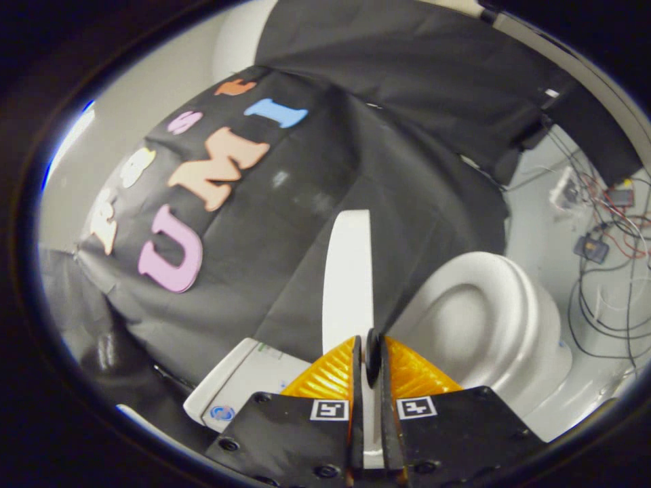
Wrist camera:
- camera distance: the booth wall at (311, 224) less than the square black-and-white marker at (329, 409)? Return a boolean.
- false
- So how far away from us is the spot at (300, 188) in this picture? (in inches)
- approximately 27.4 in
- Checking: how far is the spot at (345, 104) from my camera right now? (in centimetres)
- approximately 79.9 cm
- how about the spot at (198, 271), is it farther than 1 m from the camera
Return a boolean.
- false
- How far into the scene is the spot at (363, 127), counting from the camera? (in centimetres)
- approximately 77.5 cm
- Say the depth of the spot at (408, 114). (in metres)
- approximately 0.773 m
